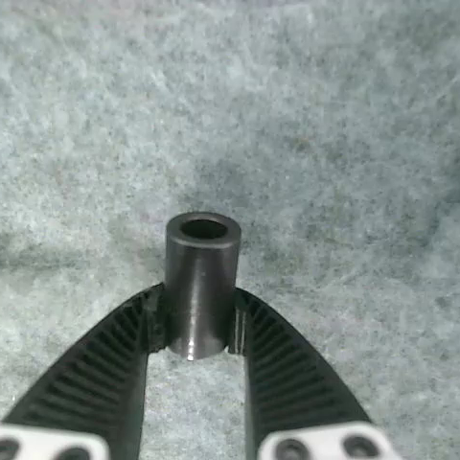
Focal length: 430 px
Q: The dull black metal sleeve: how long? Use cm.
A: 3.9
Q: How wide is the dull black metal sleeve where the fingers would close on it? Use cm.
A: 1.8
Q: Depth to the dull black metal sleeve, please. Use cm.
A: 11.0
